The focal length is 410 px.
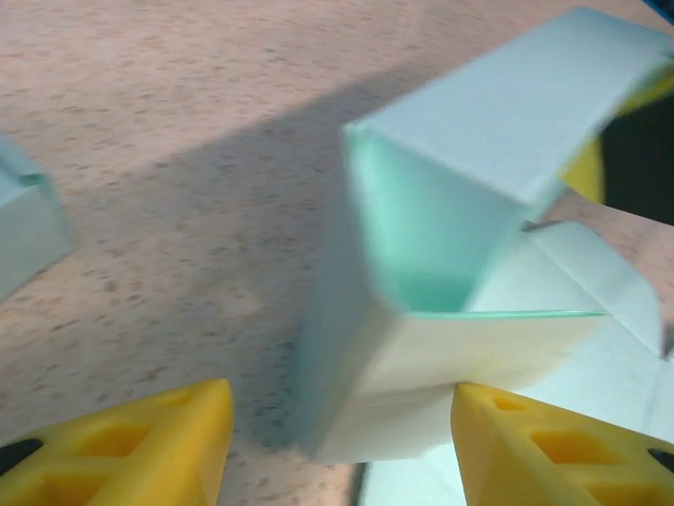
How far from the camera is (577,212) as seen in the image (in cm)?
26.3

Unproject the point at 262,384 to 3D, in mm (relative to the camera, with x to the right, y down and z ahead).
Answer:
(-29, 51, 158)

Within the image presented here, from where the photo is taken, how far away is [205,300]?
16.7 cm

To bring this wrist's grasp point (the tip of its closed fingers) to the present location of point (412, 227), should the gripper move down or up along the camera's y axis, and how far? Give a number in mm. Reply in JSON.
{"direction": "up", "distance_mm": 40}

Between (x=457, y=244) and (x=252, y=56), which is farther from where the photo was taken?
(x=252, y=56)

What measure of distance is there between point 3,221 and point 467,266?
0.14m

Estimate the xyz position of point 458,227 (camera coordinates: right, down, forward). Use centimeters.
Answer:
(2.4, -0.5, 8.2)

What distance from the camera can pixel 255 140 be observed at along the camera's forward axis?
0.21m

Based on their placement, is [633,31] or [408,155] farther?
[633,31]

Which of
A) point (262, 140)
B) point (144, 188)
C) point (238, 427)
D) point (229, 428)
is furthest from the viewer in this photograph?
point (262, 140)

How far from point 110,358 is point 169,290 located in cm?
3.2

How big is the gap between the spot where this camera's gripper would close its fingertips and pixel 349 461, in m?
0.05

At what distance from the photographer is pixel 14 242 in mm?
133

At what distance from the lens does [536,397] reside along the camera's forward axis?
0.19 metres

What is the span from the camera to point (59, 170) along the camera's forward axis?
0.574 feet

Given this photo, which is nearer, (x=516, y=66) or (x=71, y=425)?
(x=71, y=425)

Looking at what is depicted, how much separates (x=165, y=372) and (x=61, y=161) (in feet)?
0.34

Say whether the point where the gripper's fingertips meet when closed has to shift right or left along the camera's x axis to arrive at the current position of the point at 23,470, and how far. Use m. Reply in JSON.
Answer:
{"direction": "left", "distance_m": 0.045}

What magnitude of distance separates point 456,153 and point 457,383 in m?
0.05

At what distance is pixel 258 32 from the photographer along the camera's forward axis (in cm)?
25.6

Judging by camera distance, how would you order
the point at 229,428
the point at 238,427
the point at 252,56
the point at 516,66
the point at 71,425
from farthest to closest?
the point at 252,56, the point at 238,427, the point at 516,66, the point at 229,428, the point at 71,425

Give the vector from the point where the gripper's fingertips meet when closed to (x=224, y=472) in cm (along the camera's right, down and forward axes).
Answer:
(-4.0, 4.2, 4.7)

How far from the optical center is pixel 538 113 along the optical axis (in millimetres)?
98

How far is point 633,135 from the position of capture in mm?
157

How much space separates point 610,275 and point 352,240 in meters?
0.23

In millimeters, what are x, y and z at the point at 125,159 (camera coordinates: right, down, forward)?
(-97, -42, 186)
